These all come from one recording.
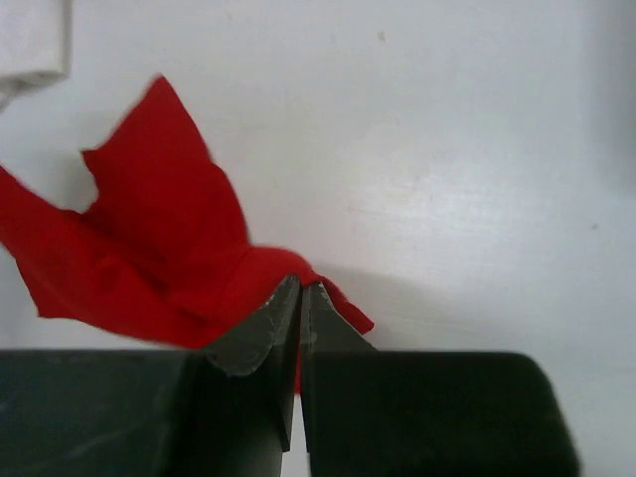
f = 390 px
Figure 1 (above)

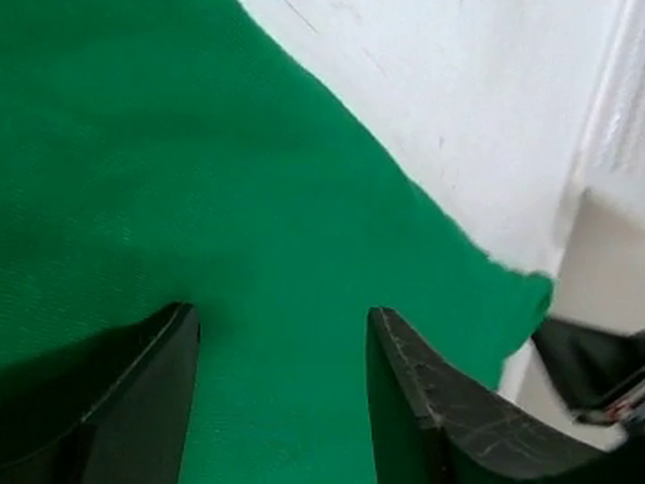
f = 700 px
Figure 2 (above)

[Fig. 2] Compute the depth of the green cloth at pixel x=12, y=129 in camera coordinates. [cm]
around 9.7 cm
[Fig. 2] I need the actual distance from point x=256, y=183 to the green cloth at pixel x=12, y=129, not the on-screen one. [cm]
around 6.4 cm
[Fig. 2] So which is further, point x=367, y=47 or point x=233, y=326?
point x=367, y=47
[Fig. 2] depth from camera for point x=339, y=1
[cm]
around 17.1 cm
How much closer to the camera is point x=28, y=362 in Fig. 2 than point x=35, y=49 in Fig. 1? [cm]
48.8 cm
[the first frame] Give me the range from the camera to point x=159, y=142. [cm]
around 46.1 cm
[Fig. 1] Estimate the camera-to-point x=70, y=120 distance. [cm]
around 56.4 cm
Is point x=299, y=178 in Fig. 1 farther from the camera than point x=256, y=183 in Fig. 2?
yes
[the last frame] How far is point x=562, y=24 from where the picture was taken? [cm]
around 41.7 cm
